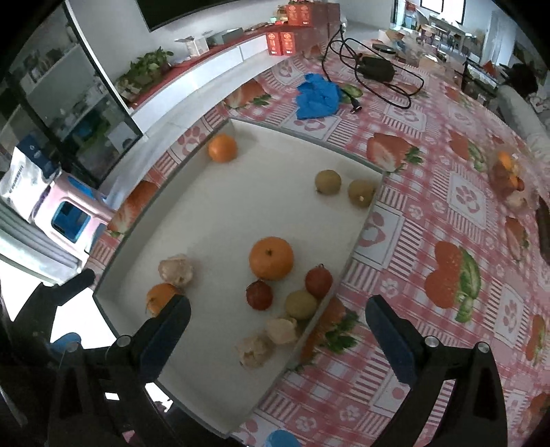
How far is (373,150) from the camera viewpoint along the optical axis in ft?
0.795

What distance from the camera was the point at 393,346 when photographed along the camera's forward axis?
2.77 inches

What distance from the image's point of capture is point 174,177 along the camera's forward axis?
0.222 m

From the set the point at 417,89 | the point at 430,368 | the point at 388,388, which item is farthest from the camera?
the point at 417,89

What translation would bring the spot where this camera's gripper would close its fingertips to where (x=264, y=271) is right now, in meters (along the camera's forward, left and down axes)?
(0.040, 0.011, -0.007)

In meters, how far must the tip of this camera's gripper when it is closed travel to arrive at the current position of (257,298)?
0.045

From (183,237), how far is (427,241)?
0.269 m

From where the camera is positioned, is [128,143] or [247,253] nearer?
[247,253]

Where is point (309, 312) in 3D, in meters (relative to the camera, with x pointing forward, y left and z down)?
(0.158, -0.025, 0.061)

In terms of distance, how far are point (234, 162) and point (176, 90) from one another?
1.480 metres

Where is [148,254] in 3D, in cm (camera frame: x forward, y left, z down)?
(21.7, 15.2, 2.4)

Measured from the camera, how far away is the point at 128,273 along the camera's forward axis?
211 millimetres

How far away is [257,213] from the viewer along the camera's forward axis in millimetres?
221

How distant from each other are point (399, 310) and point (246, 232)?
0.170m

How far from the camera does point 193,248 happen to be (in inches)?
8.39

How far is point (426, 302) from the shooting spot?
0.164 m

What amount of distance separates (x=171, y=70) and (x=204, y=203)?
5.541 feet

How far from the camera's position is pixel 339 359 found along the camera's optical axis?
157 mm

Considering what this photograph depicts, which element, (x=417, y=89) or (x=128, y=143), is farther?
(x=128, y=143)

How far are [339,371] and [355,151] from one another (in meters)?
0.250

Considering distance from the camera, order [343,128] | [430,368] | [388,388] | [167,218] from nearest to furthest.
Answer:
[430,368] < [388,388] < [167,218] < [343,128]

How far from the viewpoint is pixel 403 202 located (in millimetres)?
208

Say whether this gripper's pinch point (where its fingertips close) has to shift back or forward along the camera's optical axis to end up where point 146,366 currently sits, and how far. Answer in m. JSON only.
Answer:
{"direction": "back", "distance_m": 0.073}

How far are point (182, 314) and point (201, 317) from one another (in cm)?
10.3

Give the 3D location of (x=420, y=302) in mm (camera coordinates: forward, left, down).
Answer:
(165, -140, 66)

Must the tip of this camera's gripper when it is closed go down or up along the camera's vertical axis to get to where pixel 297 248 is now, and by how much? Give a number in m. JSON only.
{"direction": "up", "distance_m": 0.023}

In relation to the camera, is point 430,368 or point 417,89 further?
point 417,89
